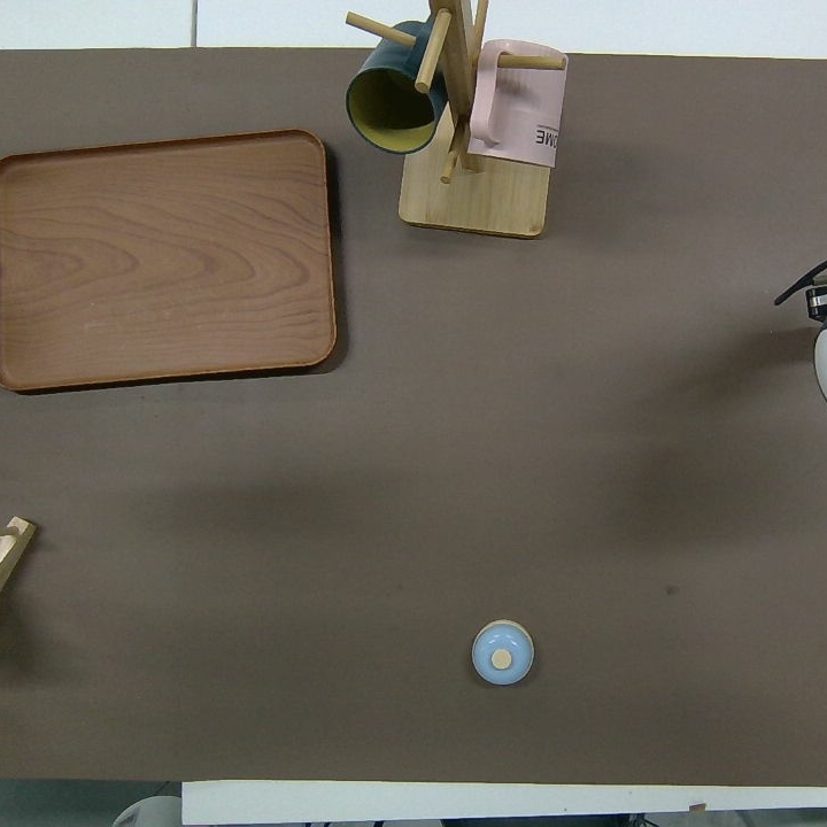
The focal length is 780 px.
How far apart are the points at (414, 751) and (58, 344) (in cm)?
58.2
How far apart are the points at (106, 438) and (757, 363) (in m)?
0.710
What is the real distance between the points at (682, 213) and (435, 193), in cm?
27.6
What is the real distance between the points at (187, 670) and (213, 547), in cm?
12.8
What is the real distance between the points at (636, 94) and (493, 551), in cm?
53.5
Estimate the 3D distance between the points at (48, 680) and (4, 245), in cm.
47.4
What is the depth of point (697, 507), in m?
0.847
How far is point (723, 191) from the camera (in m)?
0.879
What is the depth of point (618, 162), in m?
0.878
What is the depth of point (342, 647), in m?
0.832
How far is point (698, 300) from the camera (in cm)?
86.8
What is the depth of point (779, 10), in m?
0.892
